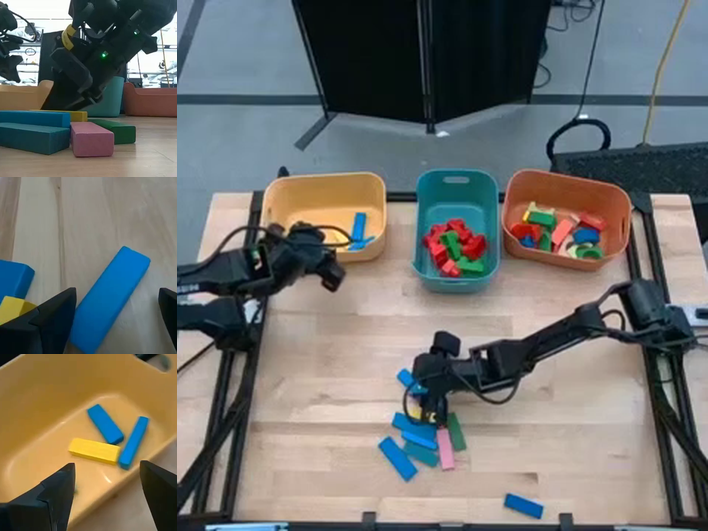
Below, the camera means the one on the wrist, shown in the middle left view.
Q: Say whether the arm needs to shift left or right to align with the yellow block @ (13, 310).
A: Pretty sure it's left.
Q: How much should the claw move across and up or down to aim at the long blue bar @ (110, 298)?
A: 0.6 cm left and 0.1 cm down to line up with the long blue bar @ (110, 298).
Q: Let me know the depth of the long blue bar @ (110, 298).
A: About 10.5 cm from the camera.
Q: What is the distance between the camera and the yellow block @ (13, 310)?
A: Approximately 9.7 cm.
